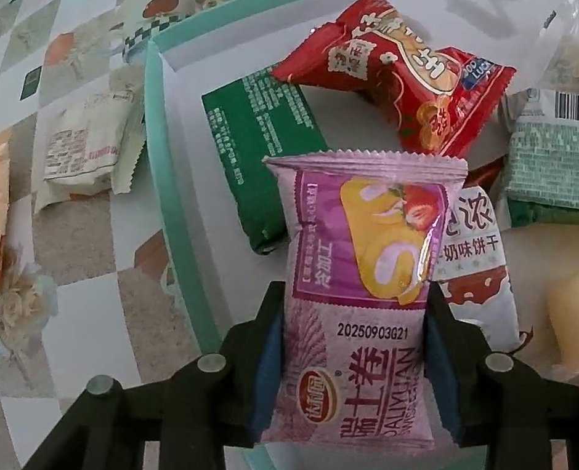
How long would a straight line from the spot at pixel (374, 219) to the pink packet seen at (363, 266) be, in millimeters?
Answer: 13 mm
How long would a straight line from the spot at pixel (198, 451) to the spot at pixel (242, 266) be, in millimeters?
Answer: 109 mm
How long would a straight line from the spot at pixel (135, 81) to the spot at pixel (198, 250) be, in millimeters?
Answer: 114 mm
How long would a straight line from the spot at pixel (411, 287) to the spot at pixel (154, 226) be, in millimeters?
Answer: 130 mm
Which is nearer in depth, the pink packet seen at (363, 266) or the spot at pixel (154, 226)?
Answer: the pink packet seen at (363, 266)
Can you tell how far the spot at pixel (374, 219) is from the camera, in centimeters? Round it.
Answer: 10 cm
